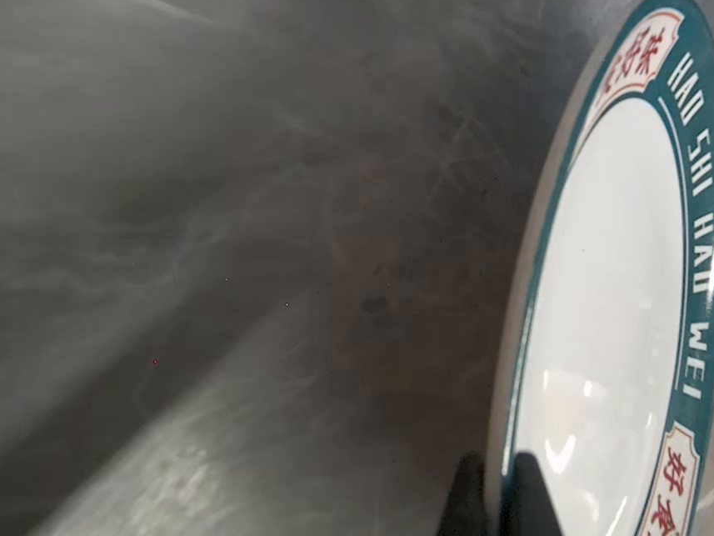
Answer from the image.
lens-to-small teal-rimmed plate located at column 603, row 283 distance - 16.1 centimetres
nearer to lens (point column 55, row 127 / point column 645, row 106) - Point column 55, row 127
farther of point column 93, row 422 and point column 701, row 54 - Point column 701, row 54
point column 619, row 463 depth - 17.6 centimetres
